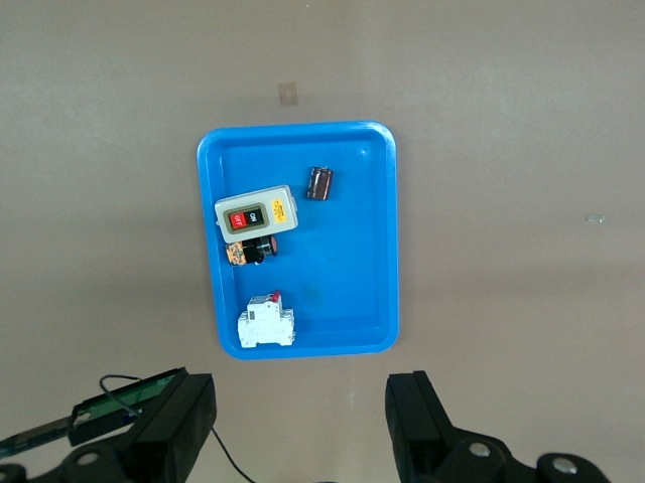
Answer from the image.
Input: Roughly how far is the spot at pixel [130, 314] from the spot at pixel [366, 68] in the actual scene? Roughly is fine.
Output: About 50 centimetres
Input: How much distance lies between the spot at pixel [321, 82] and the spot at pixel [238, 167], point to point? Roughly is fine.
Output: About 16 centimetres
Input: Based on this photo, what's the distance between the spot at pixel [120, 352] and the spot at pixel [48, 47]? Roughly is fine.
Output: About 44 centimetres
Input: I want to know how far the spot at pixel [238, 167] is from the camera. Roughly is fine.
Output: About 55 centimetres
Input: What's the distance from my viewpoint to the spot at pixel [130, 314]? Roughly is fine.
Output: About 59 centimetres
Input: How far away from the viewer does the spot at pixel [198, 71] sit? Roughly is fine.
Output: About 52 centimetres
Input: Please tell me the depth of the spot at pixel [366, 68] as seen from the camera. Roughly is fine.
Output: About 52 centimetres
